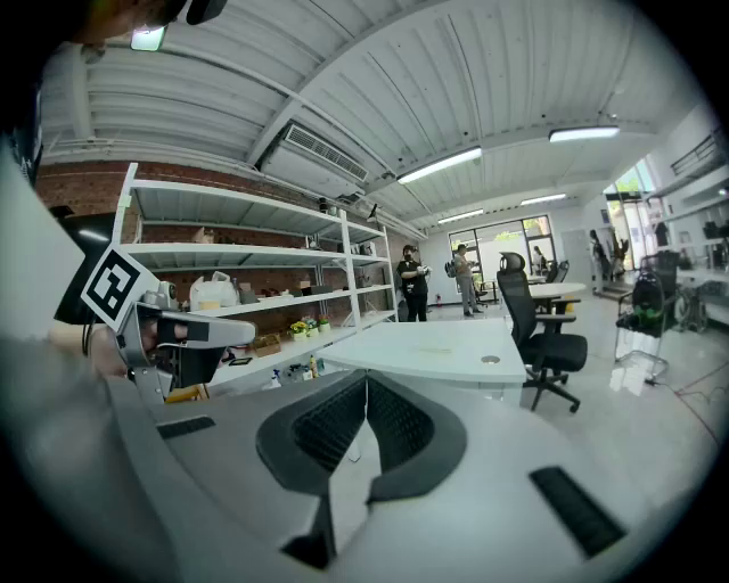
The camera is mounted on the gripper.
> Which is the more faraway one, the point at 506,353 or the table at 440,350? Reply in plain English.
The table at 440,350 lies farther out.
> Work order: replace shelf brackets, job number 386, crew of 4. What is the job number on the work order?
The job number is 386.
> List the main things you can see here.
I can see a gripper with dark jaws, a black and white square marker, white shelves, a white desk, a black office chair, ceiling lights, an air conditioning unit and some people.
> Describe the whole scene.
This is a wide fisheye view of a bright workshop or office with a white ceiling, strip lights and a brick wall on the left. White shelves stand along that wall, with a white desk and a black office chair in the middle. A gripper fills the foreground, and a few people are standing farther back.
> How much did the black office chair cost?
The photo can't show what the chair cost, so I can't tell.
